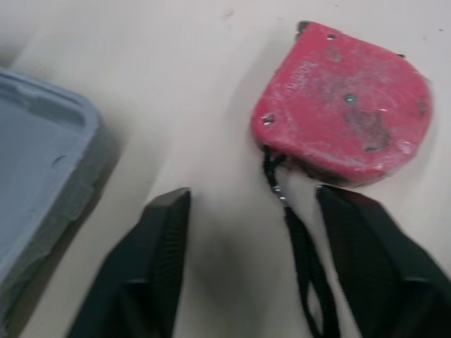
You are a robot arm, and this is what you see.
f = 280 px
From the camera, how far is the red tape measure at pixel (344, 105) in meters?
0.097 m.
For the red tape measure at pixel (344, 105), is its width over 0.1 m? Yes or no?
No.
